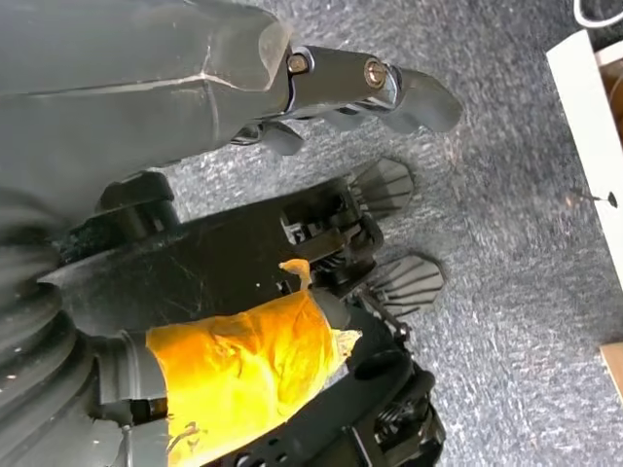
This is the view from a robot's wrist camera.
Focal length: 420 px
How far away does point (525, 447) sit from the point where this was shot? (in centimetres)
72.7 cm.
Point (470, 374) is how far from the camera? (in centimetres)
72.5 cm.
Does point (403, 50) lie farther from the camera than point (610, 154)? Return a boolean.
True
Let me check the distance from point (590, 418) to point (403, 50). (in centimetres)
68.5 cm.
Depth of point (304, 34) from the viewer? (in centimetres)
66.4 cm.
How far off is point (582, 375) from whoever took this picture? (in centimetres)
65.3 cm.
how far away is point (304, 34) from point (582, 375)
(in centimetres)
71.7 cm.
